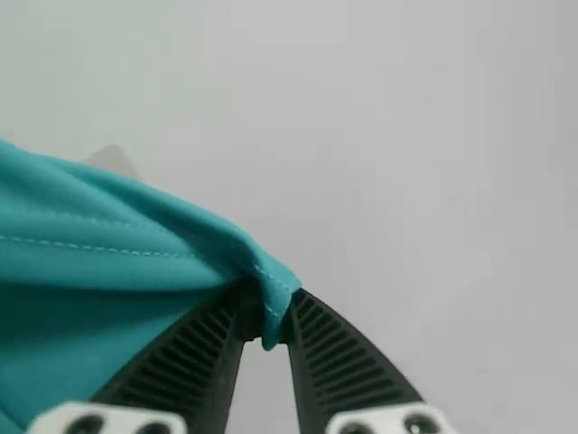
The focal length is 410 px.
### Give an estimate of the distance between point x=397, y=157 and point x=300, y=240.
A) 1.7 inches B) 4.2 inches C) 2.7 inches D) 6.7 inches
D) 6.7 inches

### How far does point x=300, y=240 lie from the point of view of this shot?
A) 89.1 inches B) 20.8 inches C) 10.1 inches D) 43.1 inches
B) 20.8 inches

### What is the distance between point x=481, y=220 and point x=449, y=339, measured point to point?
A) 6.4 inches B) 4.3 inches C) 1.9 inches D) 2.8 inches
A) 6.4 inches

